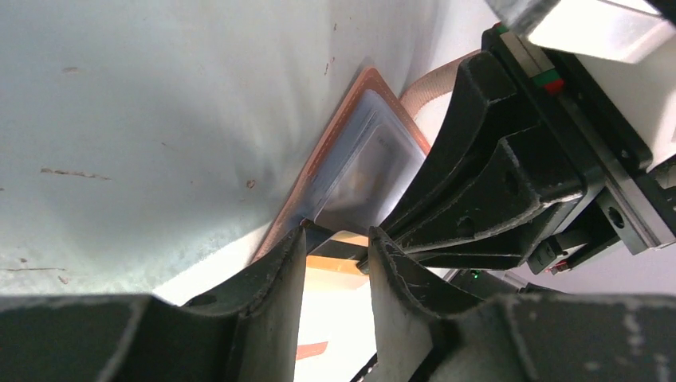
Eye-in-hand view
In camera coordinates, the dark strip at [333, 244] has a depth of 6.4 inches.
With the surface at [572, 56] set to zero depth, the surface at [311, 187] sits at 2.3 inches.
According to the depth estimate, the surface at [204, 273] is 5.4 inches from the camera.
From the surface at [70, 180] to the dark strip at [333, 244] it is 4.1 inches.
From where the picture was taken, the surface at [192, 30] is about 3.9 inches away.
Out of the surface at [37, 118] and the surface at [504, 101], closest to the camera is the surface at [37, 118].
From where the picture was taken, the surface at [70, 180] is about 3.6 inches away.
